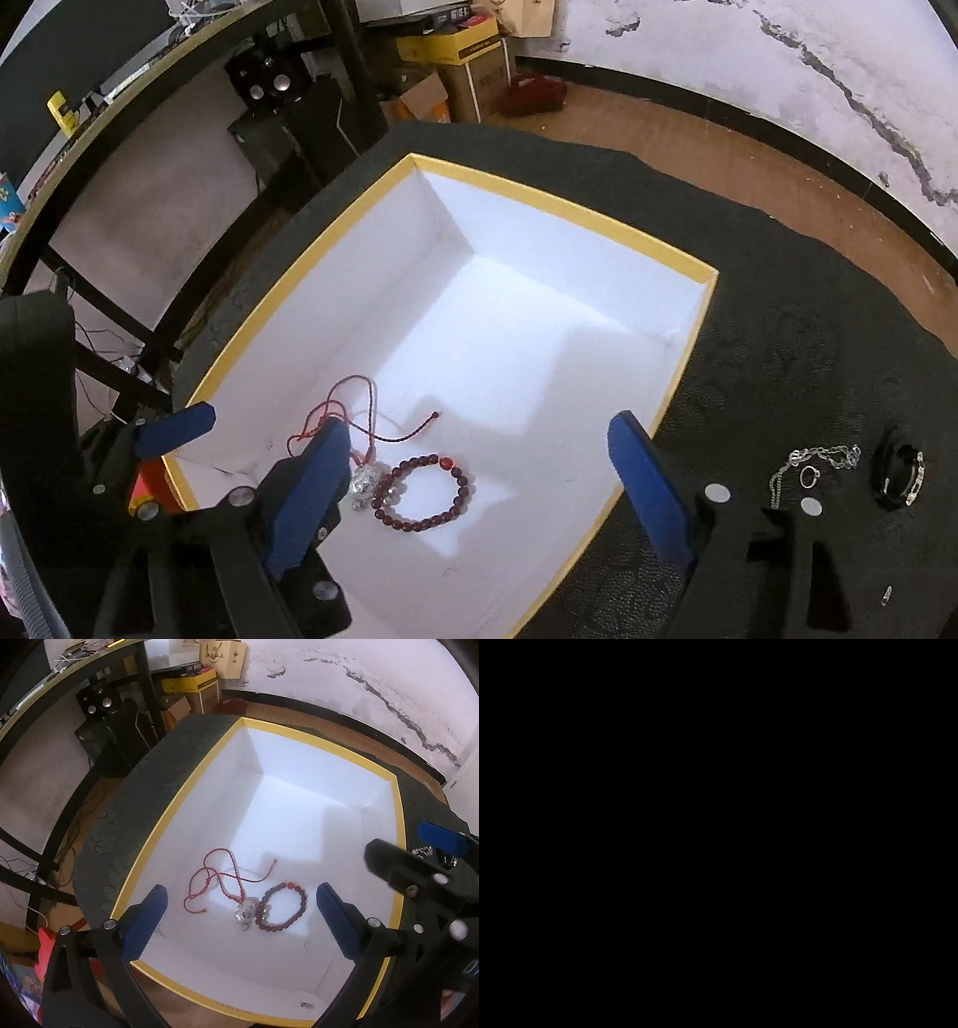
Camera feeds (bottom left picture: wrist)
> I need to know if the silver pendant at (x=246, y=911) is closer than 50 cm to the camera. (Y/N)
Y
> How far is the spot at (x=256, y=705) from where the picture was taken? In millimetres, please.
1282 mm
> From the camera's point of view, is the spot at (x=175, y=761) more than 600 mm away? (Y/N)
N
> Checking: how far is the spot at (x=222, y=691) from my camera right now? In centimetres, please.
127.8 cm
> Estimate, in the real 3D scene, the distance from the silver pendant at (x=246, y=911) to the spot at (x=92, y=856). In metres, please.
0.277 m
